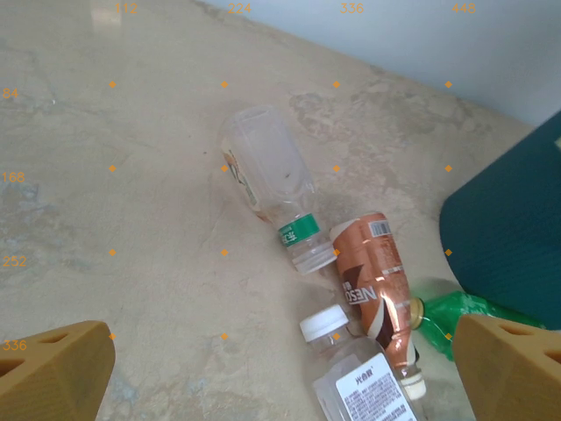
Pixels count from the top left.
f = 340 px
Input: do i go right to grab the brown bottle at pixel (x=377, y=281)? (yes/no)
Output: Yes.
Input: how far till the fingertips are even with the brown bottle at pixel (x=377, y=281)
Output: Around 0.172m.
